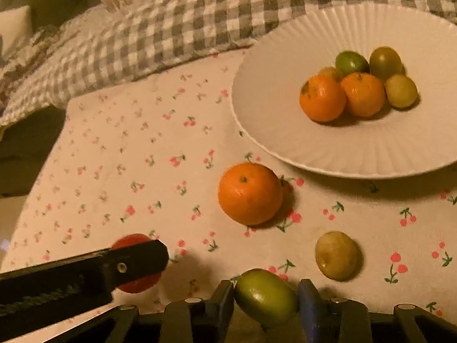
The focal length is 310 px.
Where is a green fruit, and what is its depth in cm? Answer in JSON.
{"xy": [262, 293], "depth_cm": 13.0}
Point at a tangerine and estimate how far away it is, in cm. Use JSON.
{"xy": [250, 196], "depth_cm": 19.2}
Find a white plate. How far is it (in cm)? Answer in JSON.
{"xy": [455, 75], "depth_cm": 19.6}
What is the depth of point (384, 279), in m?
0.17
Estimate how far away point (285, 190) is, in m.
0.22
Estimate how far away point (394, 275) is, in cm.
16.9
